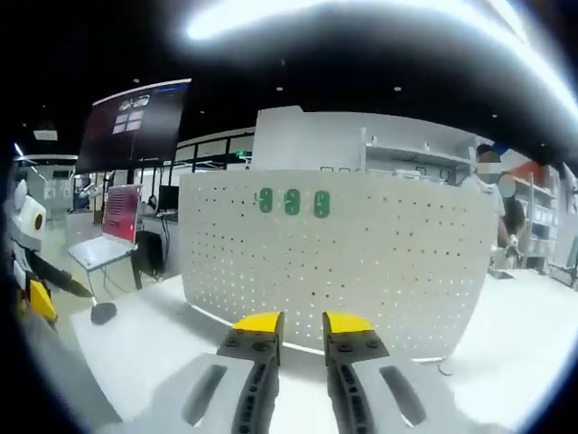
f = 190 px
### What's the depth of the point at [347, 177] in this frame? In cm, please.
Maybe 29.8 centimetres.

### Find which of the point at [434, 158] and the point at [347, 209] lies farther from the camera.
That would be the point at [434, 158].

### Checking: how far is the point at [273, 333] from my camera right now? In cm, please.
7.6 centimetres, roughly.

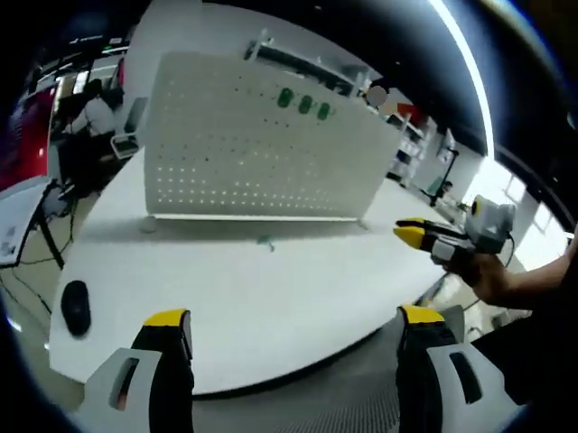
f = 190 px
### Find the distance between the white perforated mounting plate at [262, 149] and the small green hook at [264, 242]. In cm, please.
Just about 21.4 centimetres.

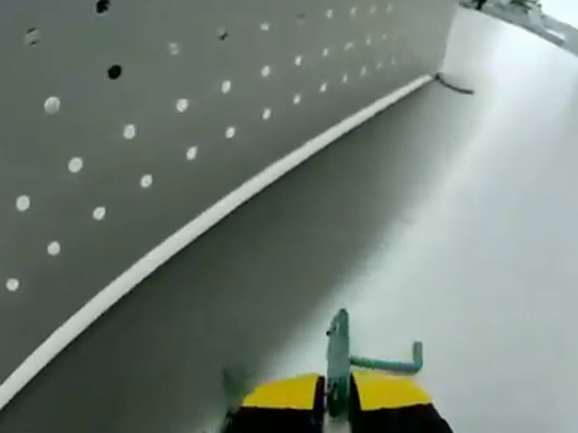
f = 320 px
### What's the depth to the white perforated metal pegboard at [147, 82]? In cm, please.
Around 10.8 centimetres.

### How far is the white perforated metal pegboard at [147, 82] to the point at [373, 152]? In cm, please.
Just about 17.2 centimetres.

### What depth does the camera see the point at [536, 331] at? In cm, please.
Somewhere near 12.6 centimetres.

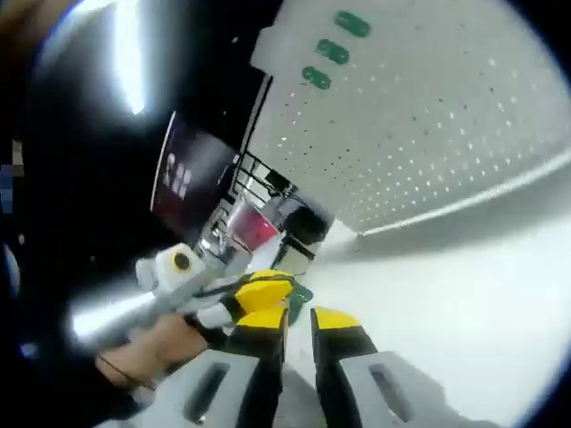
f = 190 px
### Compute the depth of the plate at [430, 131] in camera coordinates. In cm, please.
Somewhere near 18.7 centimetres.

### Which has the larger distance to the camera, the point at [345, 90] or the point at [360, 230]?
the point at [360, 230]

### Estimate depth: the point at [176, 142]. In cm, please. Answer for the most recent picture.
It's 64.9 centimetres away.

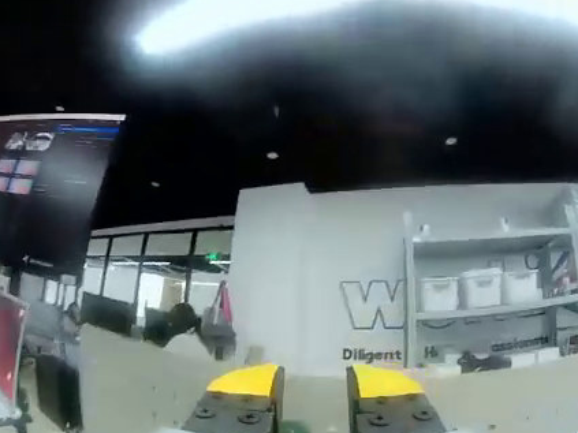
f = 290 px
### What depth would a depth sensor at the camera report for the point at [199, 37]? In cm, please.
The point at [199, 37] sits about 170.6 centimetres away.

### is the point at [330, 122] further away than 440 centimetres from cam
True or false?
false

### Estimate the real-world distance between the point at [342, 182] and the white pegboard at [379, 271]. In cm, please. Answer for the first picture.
About 16.1 centimetres, straight-line.

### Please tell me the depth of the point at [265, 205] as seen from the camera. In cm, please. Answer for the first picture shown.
About 34.5 centimetres.

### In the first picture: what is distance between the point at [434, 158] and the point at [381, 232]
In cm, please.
Estimated: 238.5 centimetres.

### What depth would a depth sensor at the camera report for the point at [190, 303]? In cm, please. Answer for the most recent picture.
About 371.0 centimetres from the camera.

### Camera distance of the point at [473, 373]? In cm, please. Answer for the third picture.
Somewhere near 11.7 centimetres.

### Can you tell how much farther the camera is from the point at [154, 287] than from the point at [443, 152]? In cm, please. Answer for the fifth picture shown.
The point at [154, 287] is 163.9 centimetres farther back.

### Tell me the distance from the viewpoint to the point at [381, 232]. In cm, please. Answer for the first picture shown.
Maybe 29.0 centimetres.

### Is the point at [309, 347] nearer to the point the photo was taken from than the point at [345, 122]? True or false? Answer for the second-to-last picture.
false

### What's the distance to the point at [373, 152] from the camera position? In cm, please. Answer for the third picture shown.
About 23.2 centimetres from the camera.

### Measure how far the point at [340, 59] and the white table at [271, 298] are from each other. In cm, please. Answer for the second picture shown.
It's about 358.0 centimetres.

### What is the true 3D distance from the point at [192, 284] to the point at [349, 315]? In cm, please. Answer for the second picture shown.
Best guess: 30.0 centimetres.

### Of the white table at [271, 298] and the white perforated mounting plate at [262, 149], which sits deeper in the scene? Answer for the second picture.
Probably the white perforated mounting plate.

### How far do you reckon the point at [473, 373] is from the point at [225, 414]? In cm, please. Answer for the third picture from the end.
Somewhere around 11.2 centimetres.

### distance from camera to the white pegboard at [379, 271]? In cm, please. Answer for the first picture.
Somewhere near 29.5 centimetres.

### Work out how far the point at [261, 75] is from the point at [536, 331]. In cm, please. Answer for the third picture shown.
Close to 20.1 centimetres.

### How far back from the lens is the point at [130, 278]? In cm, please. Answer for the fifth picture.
Approximately 427.2 centimetres.

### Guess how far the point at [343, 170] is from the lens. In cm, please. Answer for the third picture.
Maybe 21.5 centimetres.

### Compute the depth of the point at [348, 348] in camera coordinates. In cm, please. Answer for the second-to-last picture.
Its depth is about 6.2 centimetres.

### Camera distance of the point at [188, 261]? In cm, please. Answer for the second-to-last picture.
Depth: 20.4 centimetres.

